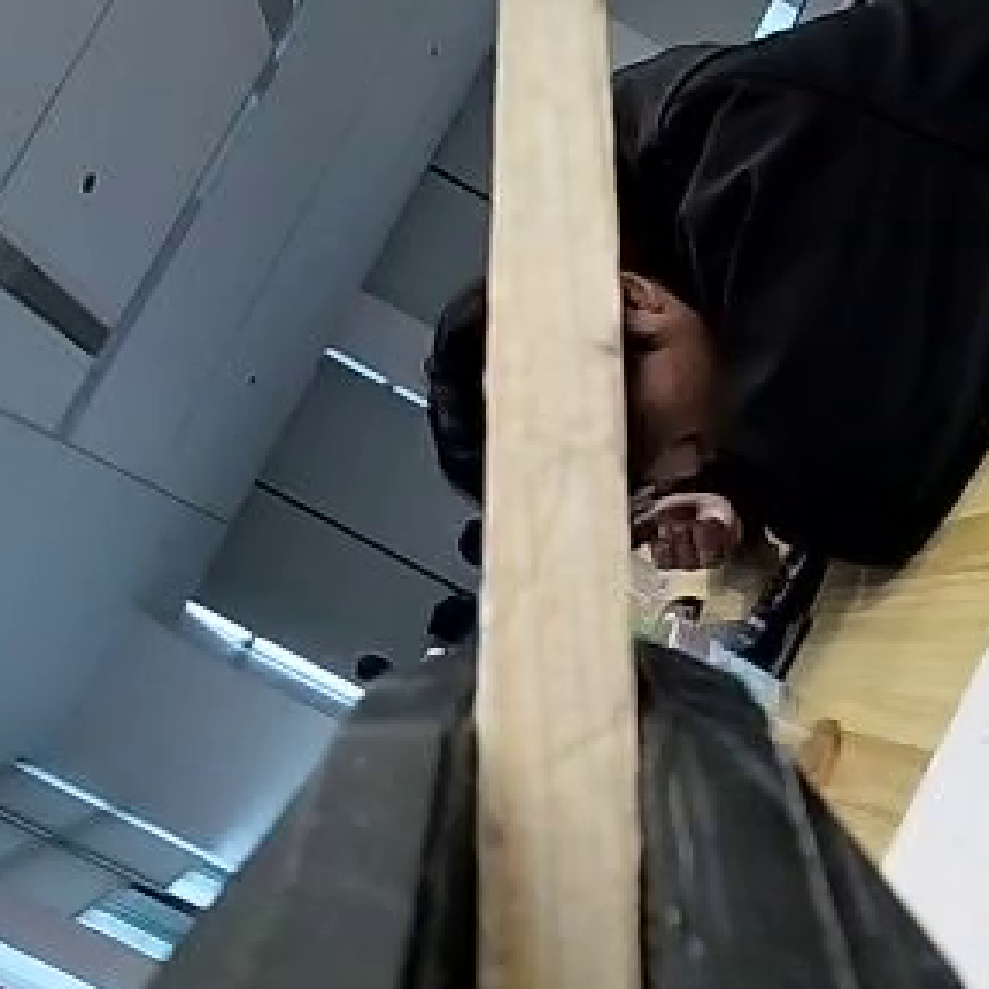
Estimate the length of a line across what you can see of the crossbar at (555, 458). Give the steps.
Physical span ≈ 1.2 cm
Edges: (485, 459), (626, 457)
Span in pixels = √((626 − 485)² + (459 − 457)²) = 141 px
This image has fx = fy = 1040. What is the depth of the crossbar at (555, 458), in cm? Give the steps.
Depth = focal length × physical span ÷ span in pixels = 1040 × 1.2 ÷ 141 = 8.9 cm
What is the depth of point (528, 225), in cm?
9.5
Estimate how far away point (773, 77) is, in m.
0.712
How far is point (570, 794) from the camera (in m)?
0.077
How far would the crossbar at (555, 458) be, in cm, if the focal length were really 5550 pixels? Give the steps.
Depth = focal length × physical span ÷ span in pixels = 5550 × 1.2 ÷ 141 = 47.2 cm
